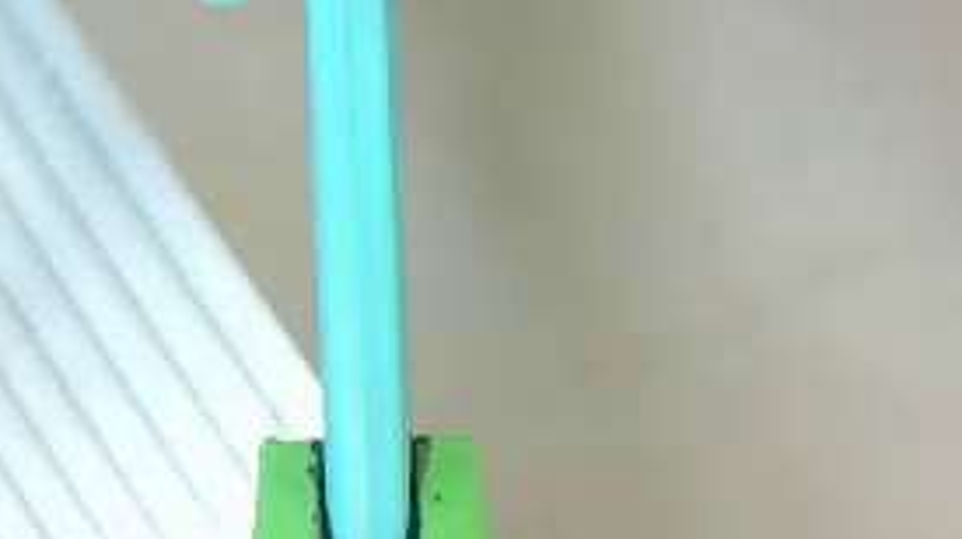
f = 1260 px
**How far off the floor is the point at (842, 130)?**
0.000m

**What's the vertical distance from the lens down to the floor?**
0.447m

